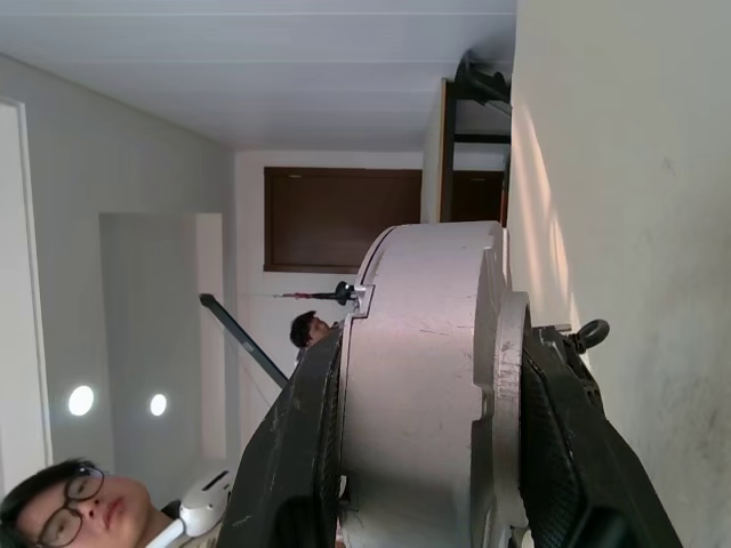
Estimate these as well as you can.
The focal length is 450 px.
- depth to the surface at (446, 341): 3.1 inches.
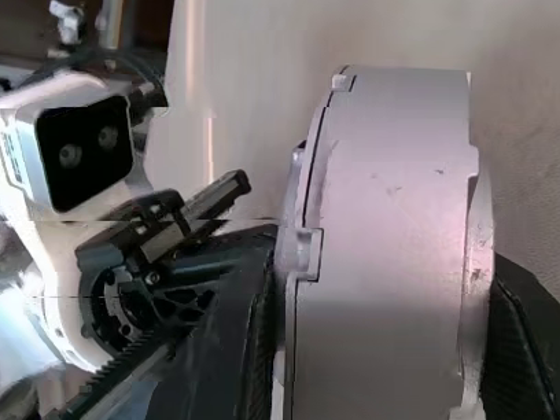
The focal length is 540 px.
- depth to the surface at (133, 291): 7.6 inches.
